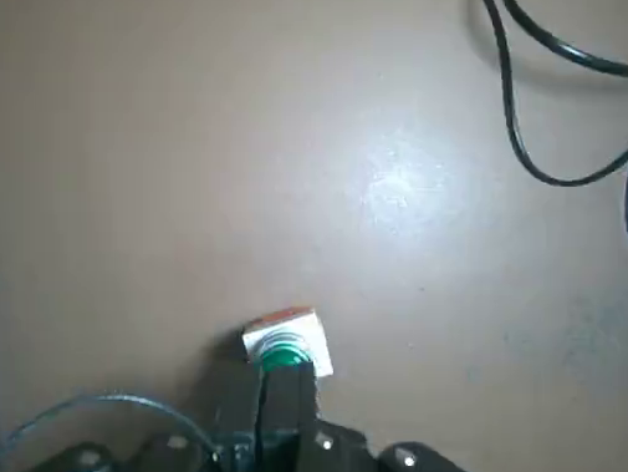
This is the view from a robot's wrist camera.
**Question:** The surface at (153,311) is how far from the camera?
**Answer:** The camera is 272 mm from the surface at (153,311).

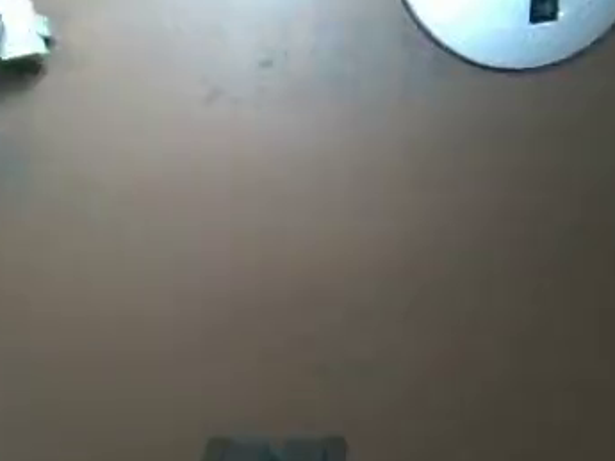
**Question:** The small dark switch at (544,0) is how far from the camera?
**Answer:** The camera is 352 mm from the small dark switch at (544,0).

